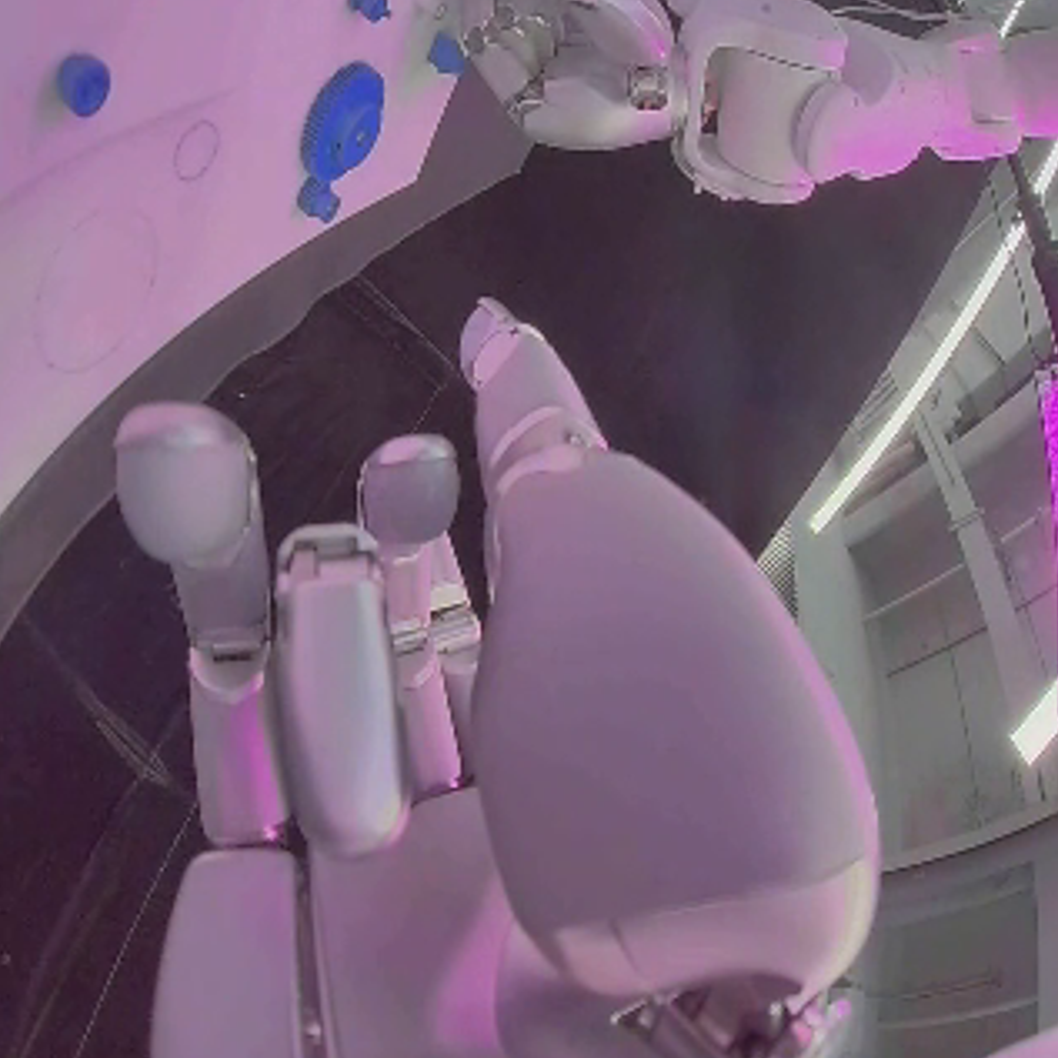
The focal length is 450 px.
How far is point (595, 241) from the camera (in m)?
0.985
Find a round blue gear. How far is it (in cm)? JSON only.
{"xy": [342, 121], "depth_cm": 19.6}
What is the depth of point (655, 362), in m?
1.107
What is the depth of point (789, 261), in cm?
98.3
